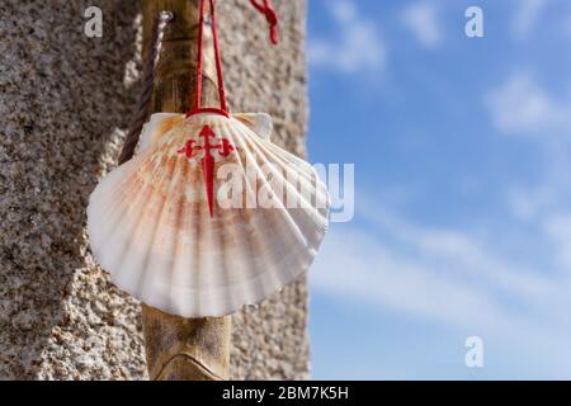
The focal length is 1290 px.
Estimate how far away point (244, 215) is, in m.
0.61
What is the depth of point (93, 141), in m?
0.69
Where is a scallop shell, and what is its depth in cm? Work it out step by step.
Pixel: (197, 237)
Opposite edges: (90, 235), (326, 197)
Apparent size = √((326 − 90)² + (235 − 197)²) = 239 px
Real size ≈ 11.3 cm
Depth = focal length × real size / apparent size = 1290 × 11.3 / 239 = 61.0 cm
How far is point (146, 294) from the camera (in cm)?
59.3
